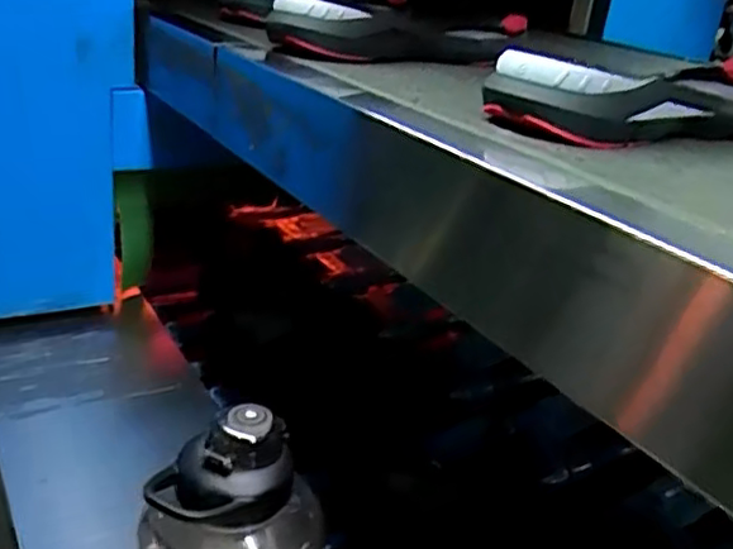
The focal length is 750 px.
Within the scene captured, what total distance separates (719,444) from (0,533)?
108.2 cm

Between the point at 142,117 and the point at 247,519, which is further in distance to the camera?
the point at 142,117

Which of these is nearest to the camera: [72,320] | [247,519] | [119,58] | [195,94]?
[247,519]

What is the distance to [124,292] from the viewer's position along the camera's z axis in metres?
1.093

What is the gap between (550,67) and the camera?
463 mm

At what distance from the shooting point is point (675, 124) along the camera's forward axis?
51.2cm

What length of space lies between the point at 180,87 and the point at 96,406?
0.373 metres

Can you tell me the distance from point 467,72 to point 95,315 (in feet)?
2.060

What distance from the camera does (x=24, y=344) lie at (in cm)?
95.6

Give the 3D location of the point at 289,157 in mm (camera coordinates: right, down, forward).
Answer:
(-61, -93, 594)

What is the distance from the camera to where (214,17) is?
87.8 centimetres

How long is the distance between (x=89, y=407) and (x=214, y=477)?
443 mm

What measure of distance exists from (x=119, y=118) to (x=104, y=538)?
51.0 cm

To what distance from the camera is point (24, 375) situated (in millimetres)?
896

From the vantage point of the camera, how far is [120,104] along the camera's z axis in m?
0.918

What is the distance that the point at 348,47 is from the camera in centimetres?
67.3

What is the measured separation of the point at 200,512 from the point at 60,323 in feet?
2.206

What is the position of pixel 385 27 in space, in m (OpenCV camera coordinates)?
(0.017, -0.221, 0.670)

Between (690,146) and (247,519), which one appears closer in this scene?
(247,519)

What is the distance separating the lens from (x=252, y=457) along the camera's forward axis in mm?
479

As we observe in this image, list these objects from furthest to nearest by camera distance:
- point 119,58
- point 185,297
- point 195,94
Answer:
1. point 185,297
2. point 119,58
3. point 195,94

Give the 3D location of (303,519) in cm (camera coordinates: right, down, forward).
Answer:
(-4.3, 16.6, 50.7)

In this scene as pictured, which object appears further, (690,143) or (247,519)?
(690,143)
